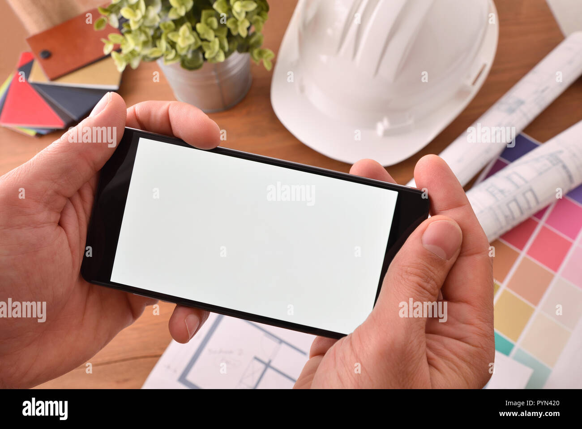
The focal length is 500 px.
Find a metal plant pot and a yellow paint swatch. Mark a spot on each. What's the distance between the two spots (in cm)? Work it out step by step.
Metal plant pot: pixel (211, 82), depth ≈ 50.7 cm
Yellow paint swatch: pixel (83, 76), depth ≈ 55.1 cm
Offset in the image plane ≈ 14.8 cm
Depth offset = 55.1 − 50.7 = 4.4 cm
Distance = √(offset in the image plane² + depth offset²) = √(14.8² + 4.4²) = 15.4 cm
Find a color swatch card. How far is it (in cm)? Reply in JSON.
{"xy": [69, 45], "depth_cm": 55.4}
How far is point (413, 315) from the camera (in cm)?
35.5
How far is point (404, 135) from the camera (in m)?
0.520
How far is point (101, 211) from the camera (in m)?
0.421
